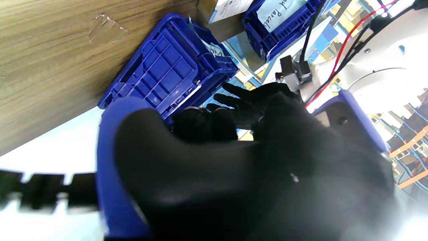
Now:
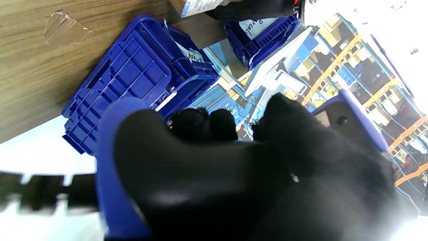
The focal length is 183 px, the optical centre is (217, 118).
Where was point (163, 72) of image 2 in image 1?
[190, 67]
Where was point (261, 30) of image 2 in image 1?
[280, 22]
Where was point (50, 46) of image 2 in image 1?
[93, 45]
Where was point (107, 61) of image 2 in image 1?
[139, 56]
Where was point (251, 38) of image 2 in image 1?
[270, 31]
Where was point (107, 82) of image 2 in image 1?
[139, 77]
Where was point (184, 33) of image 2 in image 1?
[206, 29]
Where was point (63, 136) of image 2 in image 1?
[100, 125]
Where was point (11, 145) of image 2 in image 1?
[55, 133]
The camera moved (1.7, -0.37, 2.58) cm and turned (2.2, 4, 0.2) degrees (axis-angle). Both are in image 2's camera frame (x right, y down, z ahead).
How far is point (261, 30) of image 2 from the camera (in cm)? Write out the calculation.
In image 1: (280, 22)
Lens distortion: small
With the camera's turn undone = (280, 22) rotated by (-2.2, -4, -0.2) degrees = (265, 32)
Shift in x = 265 - 261 = 4 px, too small to triangulate
Depth ~ 52.5 cm
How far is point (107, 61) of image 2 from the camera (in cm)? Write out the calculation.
In image 1: (139, 56)
Lens distortion: small
With the camera's turn undone = (139, 56) rotated by (-2.2, -4, -0.2) degrees = (124, 62)
Shift in x = 124 - 107 = 17 px
Pixels from centre = 124 - 217 = -93 px
Depth = (focal length * move right - pixels from centre * move ahead) / shift = (183 * 1.7 - (-93) * 2.58) / 17 = (311.1 - (-239.94)) / 17 = 551.04 / 17 = 32.4 cm
